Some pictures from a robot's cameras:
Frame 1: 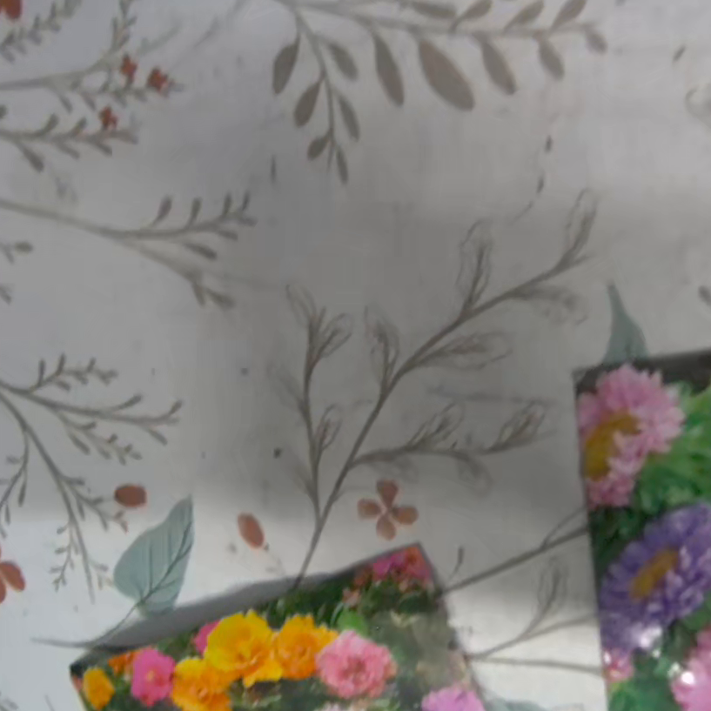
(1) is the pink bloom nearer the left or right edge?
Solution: Right
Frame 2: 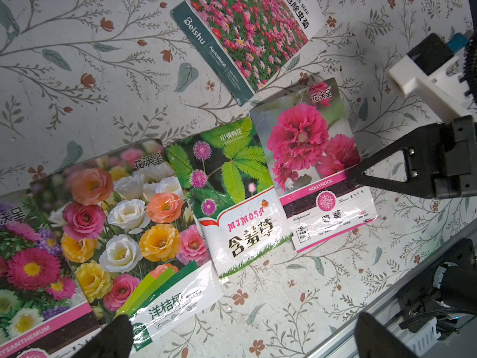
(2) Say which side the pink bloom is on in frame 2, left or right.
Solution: Left
